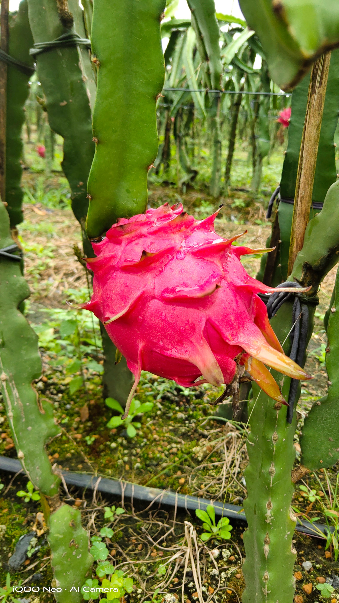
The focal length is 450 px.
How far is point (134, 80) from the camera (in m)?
0.385
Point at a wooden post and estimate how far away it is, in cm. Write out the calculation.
Pixel: (308, 155)
Endpoints: (290, 273), (323, 54)
Apparent size = √((323 - 290)² + (273 - 54)²) = 221 px
Physical size ≈ 19.0 cm
Distance = focal length × physical size / apparent size = 450 × 19.0 / 221 = 38.7 cm
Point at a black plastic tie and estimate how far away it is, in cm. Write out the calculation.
Pixel: (60, 43)
Endpoints: (29, 50), (90, 40)
Apparent size = √((90 - 29)² + (50 - 40)²) = 62 px
Physical size ≈ 6.5 cm
Distance = focal length × physical size / apparent size = 450 × 6.5 / 62 = 47.2 cm
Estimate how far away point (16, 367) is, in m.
0.485
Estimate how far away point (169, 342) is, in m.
0.313
